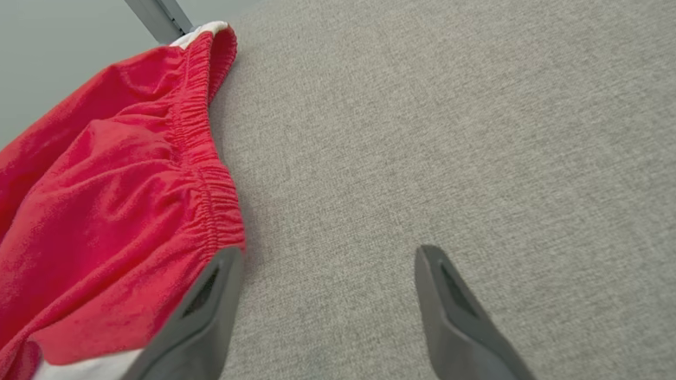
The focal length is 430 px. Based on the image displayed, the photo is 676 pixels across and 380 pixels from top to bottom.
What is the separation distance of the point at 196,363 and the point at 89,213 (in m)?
0.124

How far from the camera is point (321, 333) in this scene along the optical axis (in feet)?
0.461

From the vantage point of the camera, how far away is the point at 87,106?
0.226 m

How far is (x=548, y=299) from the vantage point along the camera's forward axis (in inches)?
4.81

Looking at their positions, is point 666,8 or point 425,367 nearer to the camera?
point 425,367

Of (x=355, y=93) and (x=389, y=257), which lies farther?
(x=355, y=93)

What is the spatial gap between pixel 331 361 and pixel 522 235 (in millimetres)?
72

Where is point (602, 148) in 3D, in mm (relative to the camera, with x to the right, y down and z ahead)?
(88, -14, 143)

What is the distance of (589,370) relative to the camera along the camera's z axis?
0.109 meters

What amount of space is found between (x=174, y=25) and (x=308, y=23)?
18.11 inches

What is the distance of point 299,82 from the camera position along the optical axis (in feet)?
0.770

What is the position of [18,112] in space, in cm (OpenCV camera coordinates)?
(-54.5, -13.1, 69.4)

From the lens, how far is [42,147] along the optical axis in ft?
0.705

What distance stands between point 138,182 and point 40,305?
6.2cm

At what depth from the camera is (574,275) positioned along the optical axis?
12.3 centimetres

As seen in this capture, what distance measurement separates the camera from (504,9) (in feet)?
0.693

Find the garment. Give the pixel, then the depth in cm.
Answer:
(54, 247), 16.6 cm

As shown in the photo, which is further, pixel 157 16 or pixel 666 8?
pixel 157 16
